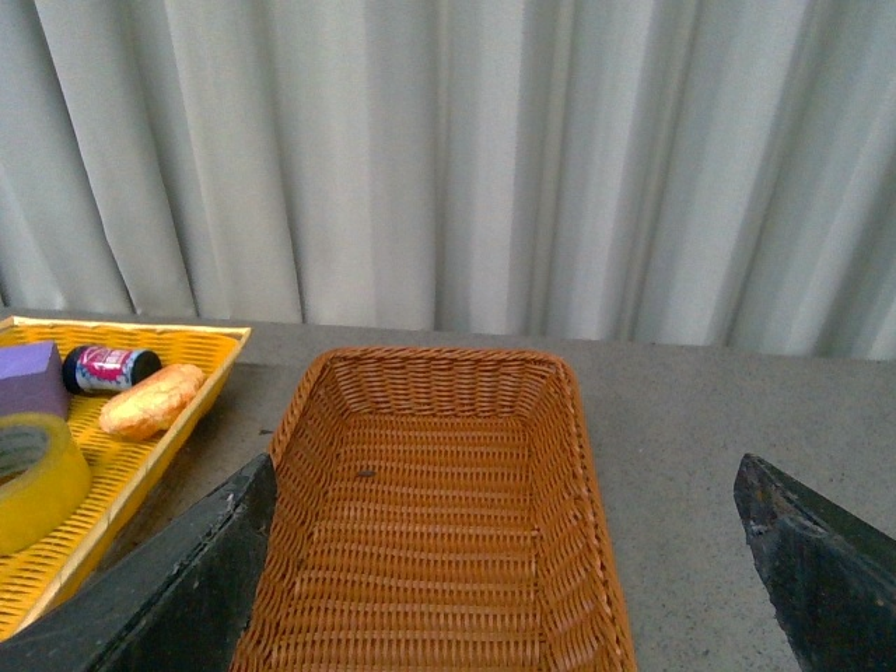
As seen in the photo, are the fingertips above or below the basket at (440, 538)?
In the photo, the fingertips are above the basket at (440, 538).
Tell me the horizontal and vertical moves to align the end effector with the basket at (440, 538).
0.6 inches to the left and 10.2 inches down, roughly.
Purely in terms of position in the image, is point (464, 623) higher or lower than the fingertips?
In the image, point (464, 623) appears lower than the fingertips.
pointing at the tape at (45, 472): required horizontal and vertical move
Move 12.3 inches to the left and 8.8 inches down to align with the tape at (45, 472).
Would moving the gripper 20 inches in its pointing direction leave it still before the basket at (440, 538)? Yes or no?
no
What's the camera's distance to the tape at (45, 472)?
That's 16.3 inches.
